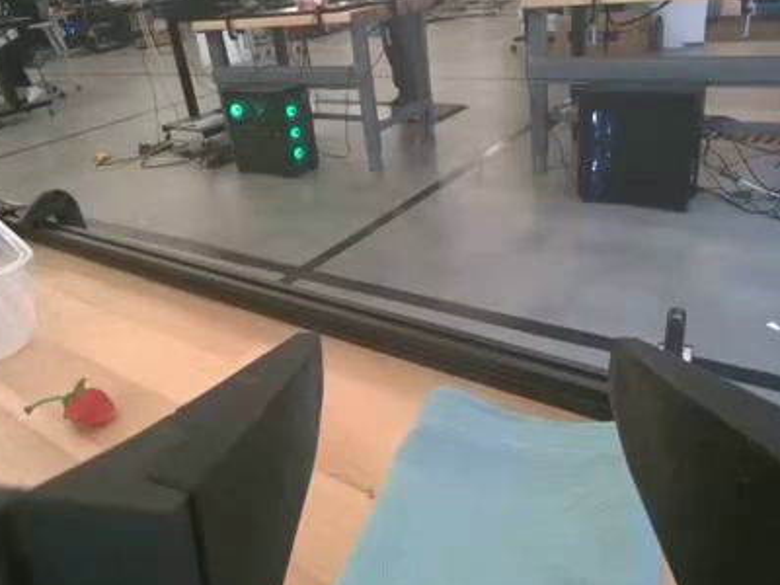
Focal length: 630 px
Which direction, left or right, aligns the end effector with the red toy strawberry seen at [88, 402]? Left.
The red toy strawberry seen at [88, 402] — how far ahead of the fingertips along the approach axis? 22.4 centimeters.
